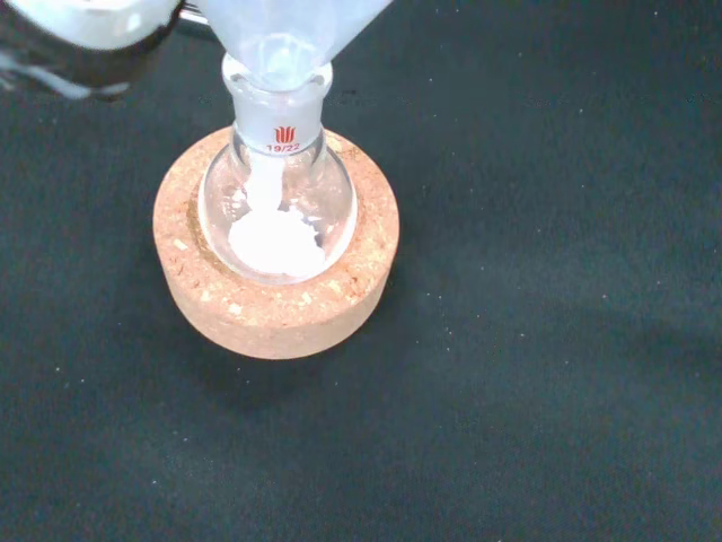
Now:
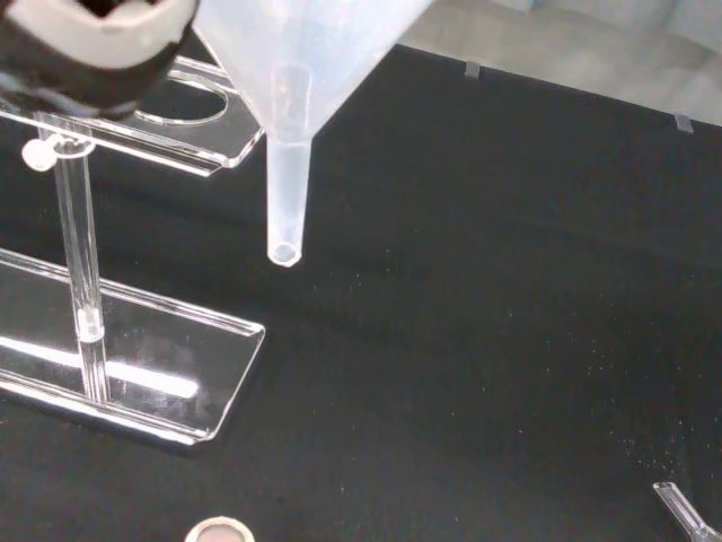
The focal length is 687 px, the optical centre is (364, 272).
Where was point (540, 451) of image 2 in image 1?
[683, 32]
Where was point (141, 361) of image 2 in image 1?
out of view
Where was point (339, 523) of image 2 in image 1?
[430, 116]
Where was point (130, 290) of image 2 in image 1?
out of view
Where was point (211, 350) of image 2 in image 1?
out of view
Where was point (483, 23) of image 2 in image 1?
out of view
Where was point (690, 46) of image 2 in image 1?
out of view
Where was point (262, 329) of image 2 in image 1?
out of view
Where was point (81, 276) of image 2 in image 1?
out of view
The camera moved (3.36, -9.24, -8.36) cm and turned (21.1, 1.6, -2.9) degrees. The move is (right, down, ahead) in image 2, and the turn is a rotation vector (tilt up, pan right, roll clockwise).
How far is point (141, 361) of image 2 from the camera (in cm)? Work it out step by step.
Same point in image 1: out of view, so can't triangulate
Estimated depth ≈ 43.4 cm
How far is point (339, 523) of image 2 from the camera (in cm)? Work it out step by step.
Same point in image 1: (430, 116)
Lens distortion: small
Without the rotation = (430, 116) rotated by (-21.1, -1.6, 2.9) degrees = (411, 375)
Disparity in y = 375 − 523 = -148 px
Pixels from centre = 375 − 272 = 103 px
Depth = (focal length × move down − pixels from centre × move ahead) / disparity = (687 × (-9.24) − 103 × (-8.36)) / (-148) = (-6347.88 − (-861.08)) / (-148) = -5486.8 / (-148) = 37.1 cm
